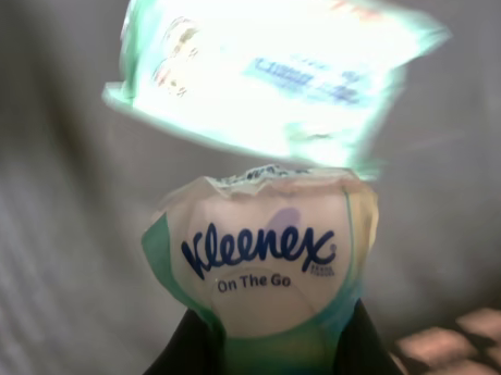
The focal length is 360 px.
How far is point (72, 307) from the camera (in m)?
0.186
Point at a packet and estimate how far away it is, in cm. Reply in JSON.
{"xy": [263, 63], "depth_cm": 14.8}
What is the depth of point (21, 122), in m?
0.163
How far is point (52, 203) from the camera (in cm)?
17.4
